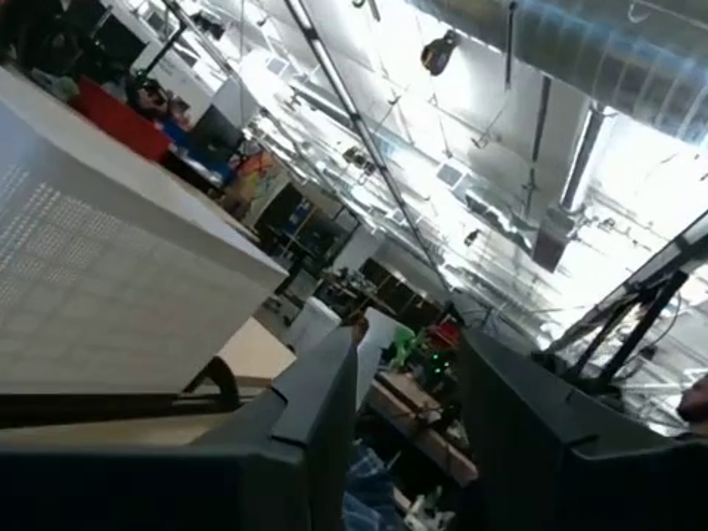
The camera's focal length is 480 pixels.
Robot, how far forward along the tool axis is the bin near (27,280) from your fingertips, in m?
Still 0.224 m.

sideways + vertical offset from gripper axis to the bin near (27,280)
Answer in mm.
The gripper should go 261 mm to the left and 70 mm down.

